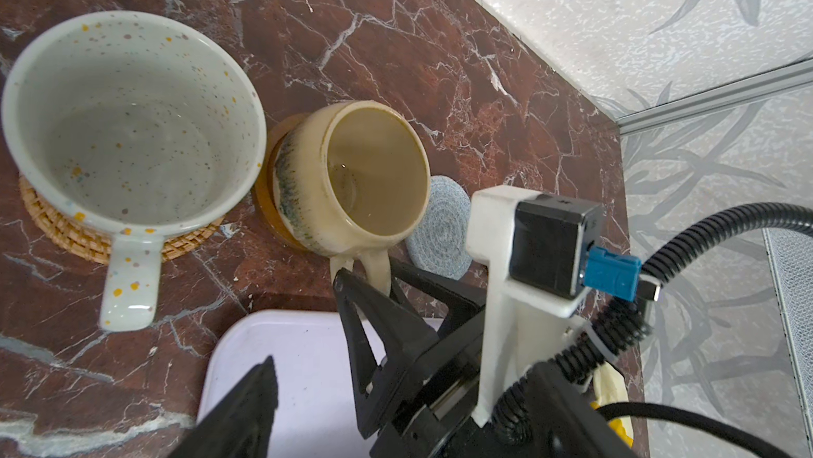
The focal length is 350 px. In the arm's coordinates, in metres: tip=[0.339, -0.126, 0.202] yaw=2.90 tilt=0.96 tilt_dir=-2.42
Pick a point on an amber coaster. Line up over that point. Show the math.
Amber coaster: pixel (72, 237)
Going straight down, the gripper lands at: (220, 327)
Gap right in the picture ≈ -0.083 m
Gap up in the picture ≈ 0.050 m
Picture right, in the arm's axes = (cos(yaw), sin(yaw)) = (cos(2.90), sin(2.90)) = (-0.971, 0.239)
Picture up, in the arm's axes = (-sin(yaw), cos(yaw)) = (-0.239, -0.971)
Move = gap right × picture right + gap up × picture up = -0.083 × (-0.971, 0.239) + 0.050 × (-0.239, -0.971) = (0.069, -0.068) m
Target = tip + move = (0.339, -0.126) + (0.069, -0.068) = (0.408, -0.194) m
Distance to move = √(0.069² + (-0.068)²) = 0.097 m
Lined up to begin with (within 0.02 m)? 0.097 ≥ 0.02, so no
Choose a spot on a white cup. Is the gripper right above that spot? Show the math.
White cup: pixel (135, 117)
Going straight down, the gripper lands at: (220, 327)
Gap right in the picture ≈ -0.066 m
Gap up in the picture ≈ 0.119 m
Picture right, in the arm's axes = (cos(yaw), sin(yaw)) = (cos(2.90), sin(2.90)) = (-0.971, 0.239)
Picture up, in the arm's axes = (-sin(yaw), cos(yaw)) = (-0.239, -0.971)
Move = gap right × picture right + gap up × picture up = -0.066 × (-0.971, 0.239) + 0.119 × (-0.239, -0.971) = (0.036, -0.131) m
Target = tip + move = (0.339, -0.126) + (0.036, -0.131) = (0.375, -0.257) m
Distance to move = √(0.036² + (-0.131)²) = 0.136 m
Lined up (within 0.02 m)? 0.136 ≥ 0.02, so no
